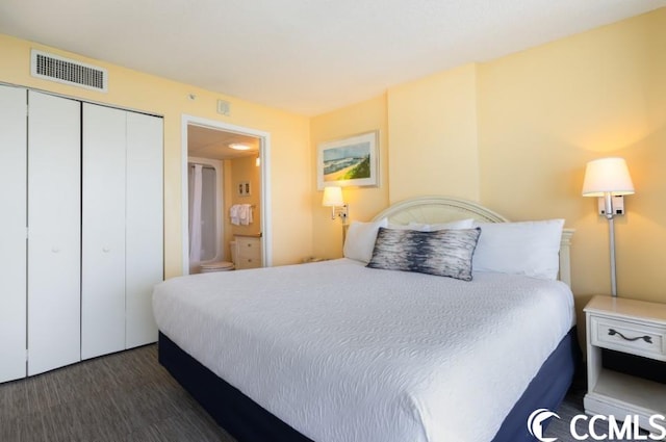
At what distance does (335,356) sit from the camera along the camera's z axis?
40.8 inches

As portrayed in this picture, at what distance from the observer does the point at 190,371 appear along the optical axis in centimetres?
179

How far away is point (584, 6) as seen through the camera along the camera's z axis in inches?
80.4

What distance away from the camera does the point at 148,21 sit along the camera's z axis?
7.08ft

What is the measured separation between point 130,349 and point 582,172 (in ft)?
12.7

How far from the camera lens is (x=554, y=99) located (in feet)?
8.05

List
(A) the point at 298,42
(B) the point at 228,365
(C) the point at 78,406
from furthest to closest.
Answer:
(A) the point at 298,42
(C) the point at 78,406
(B) the point at 228,365

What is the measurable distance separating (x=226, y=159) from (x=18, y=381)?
4.47 m

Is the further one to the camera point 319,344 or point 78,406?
point 78,406

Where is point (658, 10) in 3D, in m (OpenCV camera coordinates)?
(2.06, -1.33, 2.06)

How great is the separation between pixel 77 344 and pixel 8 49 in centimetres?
222

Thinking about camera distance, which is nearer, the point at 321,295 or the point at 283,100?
the point at 321,295

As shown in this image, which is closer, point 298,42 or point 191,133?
point 298,42

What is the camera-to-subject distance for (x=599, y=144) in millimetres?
2268

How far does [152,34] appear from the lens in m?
2.31

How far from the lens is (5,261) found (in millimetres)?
2273

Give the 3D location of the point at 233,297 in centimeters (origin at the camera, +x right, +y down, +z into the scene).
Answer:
(-51, 40, 169)

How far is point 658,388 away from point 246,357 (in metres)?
2.33

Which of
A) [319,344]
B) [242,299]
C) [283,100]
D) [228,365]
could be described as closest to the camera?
[319,344]

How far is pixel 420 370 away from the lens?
0.91 metres

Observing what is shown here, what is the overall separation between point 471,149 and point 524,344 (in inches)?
77.2

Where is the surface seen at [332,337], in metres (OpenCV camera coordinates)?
(0.00, 0.41, 1.15)

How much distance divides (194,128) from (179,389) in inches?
115
